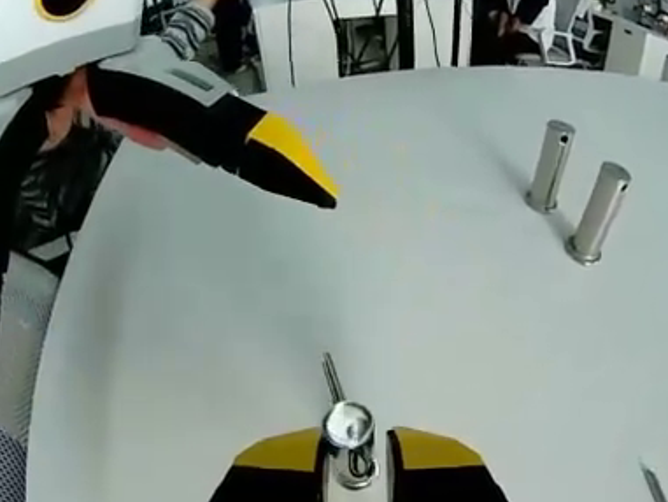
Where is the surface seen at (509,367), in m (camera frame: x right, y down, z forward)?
(0.084, 0.055, 0.157)

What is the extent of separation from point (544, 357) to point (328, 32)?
1.892 metres

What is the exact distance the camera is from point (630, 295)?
0.574ft

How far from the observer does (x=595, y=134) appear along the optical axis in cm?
32.8

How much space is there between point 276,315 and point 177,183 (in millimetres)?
184

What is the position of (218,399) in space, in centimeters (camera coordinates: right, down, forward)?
(-5.5, 7.0, 16.0)

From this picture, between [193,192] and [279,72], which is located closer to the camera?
[193,192]

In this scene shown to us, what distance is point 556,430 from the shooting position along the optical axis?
130mm

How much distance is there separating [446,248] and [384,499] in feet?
0.484

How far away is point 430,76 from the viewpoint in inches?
18.16

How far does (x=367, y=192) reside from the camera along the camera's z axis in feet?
0.879

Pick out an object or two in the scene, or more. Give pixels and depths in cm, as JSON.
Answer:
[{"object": "thin cotter pin", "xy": [332, 371], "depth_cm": 16.7}]

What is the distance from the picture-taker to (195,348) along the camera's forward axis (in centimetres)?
18.2

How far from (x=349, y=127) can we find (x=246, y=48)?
351.1 centimetres

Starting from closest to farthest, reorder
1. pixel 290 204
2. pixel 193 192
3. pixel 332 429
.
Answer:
pixel 332 429 → pixel 290 204 → pixel 193 192

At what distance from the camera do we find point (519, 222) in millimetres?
231

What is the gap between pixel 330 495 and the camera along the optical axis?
125 mm

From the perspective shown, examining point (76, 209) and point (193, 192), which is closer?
point (193, 192)
